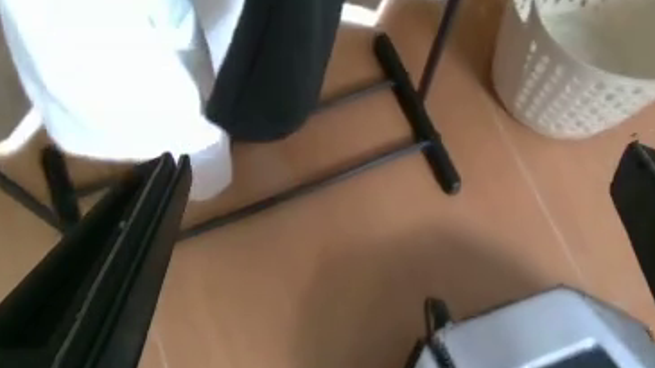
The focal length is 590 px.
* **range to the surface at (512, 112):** 52.2 inches
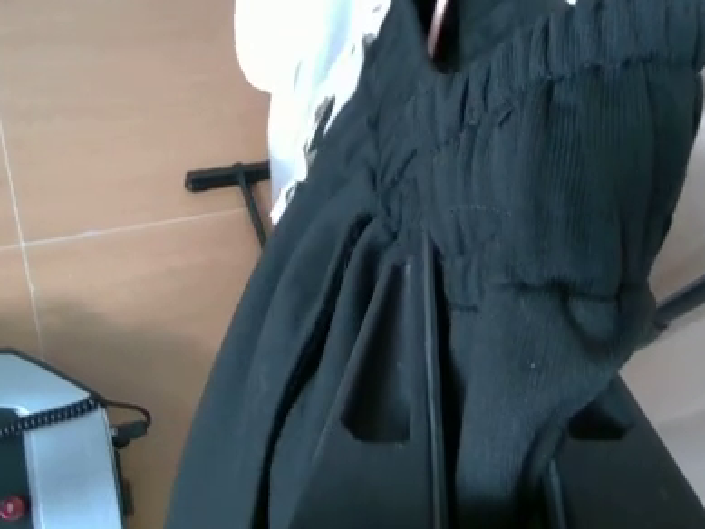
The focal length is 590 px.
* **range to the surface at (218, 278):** 51.5 inches
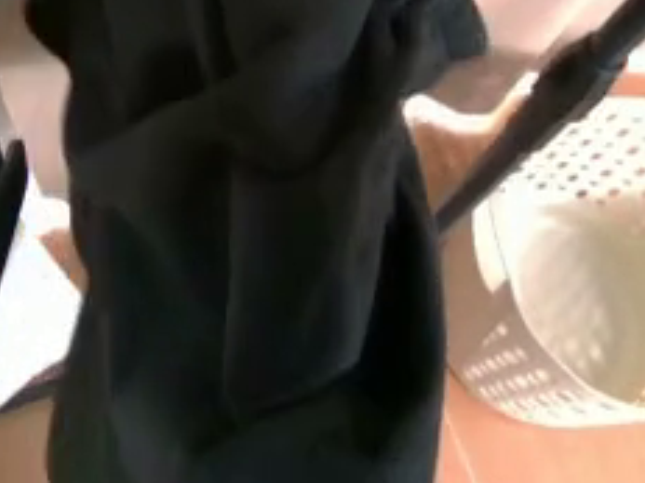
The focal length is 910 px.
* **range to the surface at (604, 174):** 52.4 inches
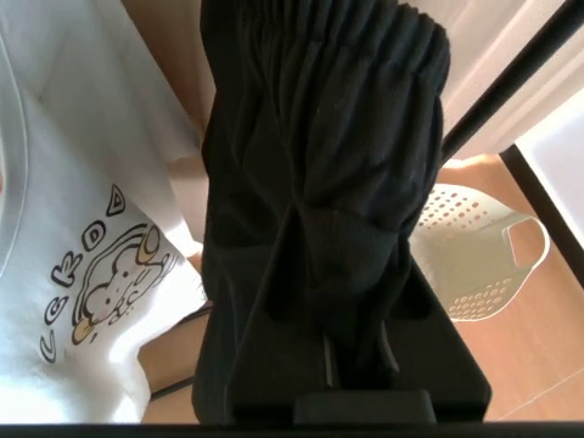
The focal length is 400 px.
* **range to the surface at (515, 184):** 64.8 inches
